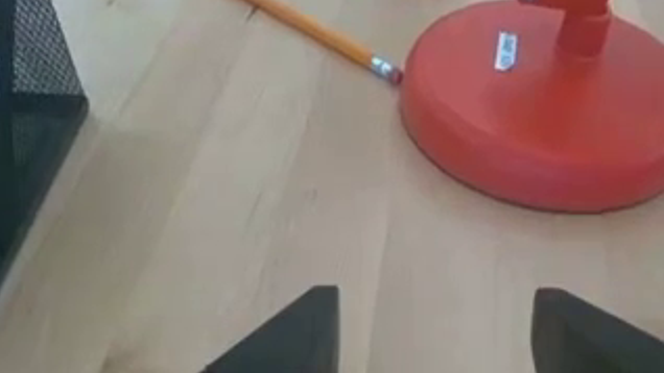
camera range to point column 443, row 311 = 26.0 centimetres.
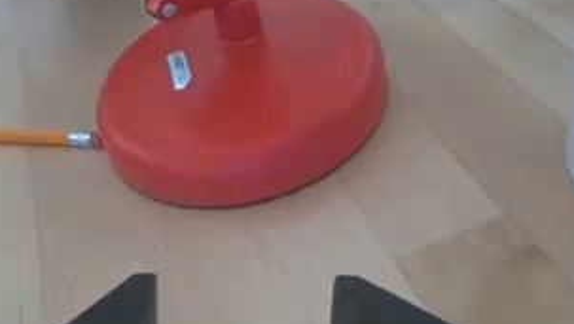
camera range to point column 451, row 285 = 22.9 centimetres.
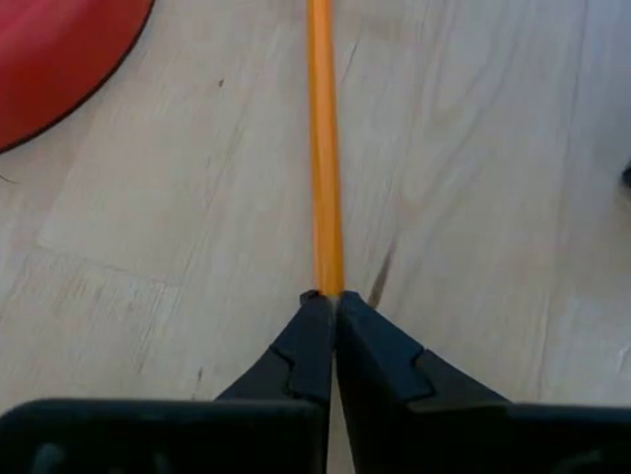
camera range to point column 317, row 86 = 11.2 centimetres.
